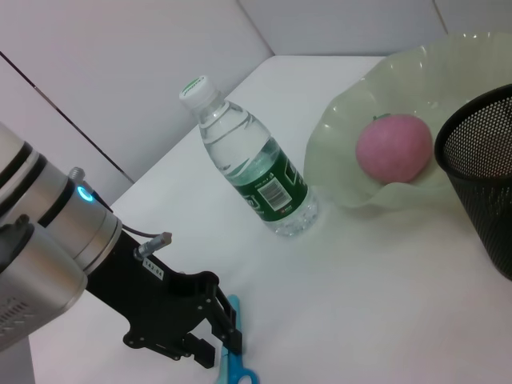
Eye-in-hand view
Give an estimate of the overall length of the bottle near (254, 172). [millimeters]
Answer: 179 millimeters
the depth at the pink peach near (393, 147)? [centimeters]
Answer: 41.8 centimeters
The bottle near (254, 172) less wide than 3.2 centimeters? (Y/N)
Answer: N
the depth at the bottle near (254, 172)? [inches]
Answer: 17.4 inches
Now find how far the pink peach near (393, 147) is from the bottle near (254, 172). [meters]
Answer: 0.124 meters
